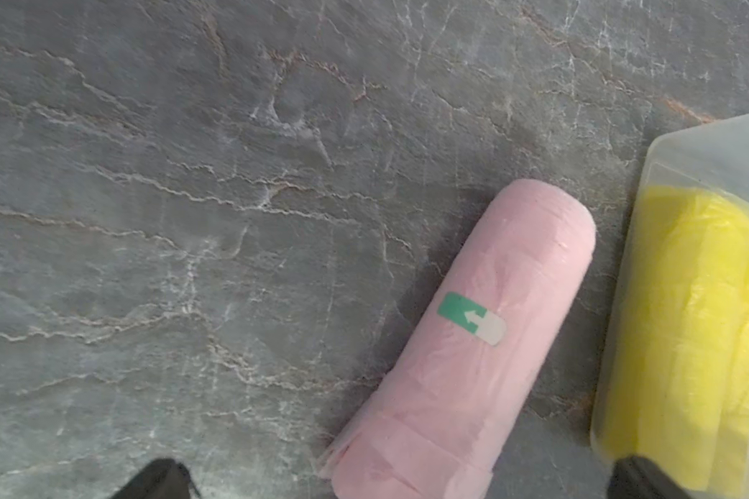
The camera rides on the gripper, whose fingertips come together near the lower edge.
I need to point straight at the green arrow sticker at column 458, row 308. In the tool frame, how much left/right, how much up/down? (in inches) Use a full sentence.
To center the green arrow sticker at column 458, row 308 on the tool axis, the gripper moves 1.1 inches right and 1.1 inches down.
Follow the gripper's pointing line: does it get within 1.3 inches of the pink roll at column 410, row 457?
no
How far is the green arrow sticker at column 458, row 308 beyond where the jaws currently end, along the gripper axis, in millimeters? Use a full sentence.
The green arrow sticker at column 458, row 308 lies ahead of the gripper tips, along the gripper axis, by 90 millimeters.
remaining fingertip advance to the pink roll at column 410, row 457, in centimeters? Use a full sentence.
The approach-axis offset between the TCP and the pink roll at column 410, row 457 is 5.1 centimeters.
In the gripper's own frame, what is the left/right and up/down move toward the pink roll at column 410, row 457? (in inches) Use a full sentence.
To center the pink roll at column 410, row 457 on the tool axis, the gripper moves 0.3 inches right and 2.3 inches down.
